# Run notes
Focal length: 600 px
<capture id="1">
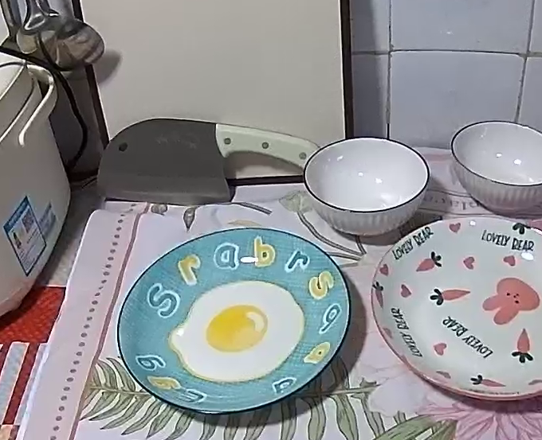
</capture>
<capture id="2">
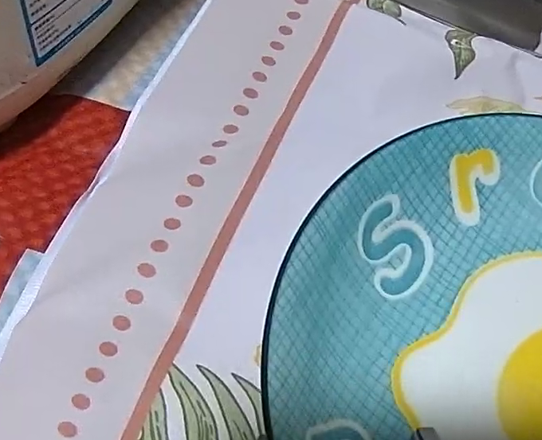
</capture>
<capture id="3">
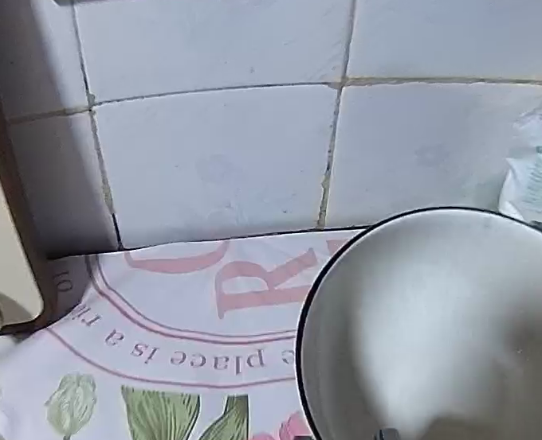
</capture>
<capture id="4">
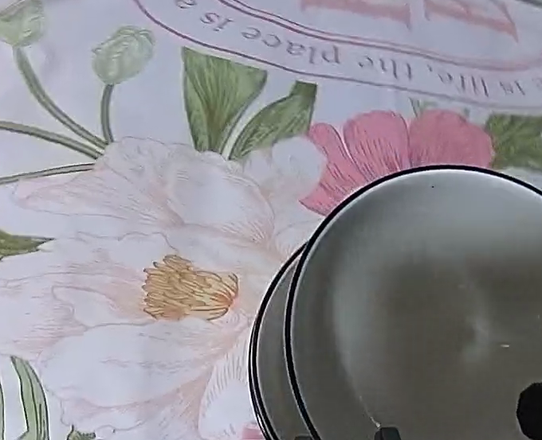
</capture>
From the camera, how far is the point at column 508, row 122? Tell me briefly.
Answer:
Maybe 35.3 centimeters.
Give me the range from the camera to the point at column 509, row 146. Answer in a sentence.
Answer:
The depth is 34.6 centimeters.
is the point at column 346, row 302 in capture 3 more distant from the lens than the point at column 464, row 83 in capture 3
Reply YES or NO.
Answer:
NO.
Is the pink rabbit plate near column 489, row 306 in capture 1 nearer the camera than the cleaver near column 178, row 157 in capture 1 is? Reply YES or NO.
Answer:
YES.
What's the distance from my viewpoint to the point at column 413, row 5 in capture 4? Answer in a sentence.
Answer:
That's 37.9 centimeters.
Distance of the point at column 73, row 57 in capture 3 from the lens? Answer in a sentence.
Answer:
The depth is 31.1 centimeters.
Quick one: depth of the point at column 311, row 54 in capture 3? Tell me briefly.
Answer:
Around 33.7 centimeters.
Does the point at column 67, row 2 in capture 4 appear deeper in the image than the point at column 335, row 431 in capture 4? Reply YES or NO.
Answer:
YES.
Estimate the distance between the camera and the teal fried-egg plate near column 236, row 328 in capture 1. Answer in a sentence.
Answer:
The teal fried-egg plate near column 236, row 328 in capture 1 sits about 50.3 centimeters away.
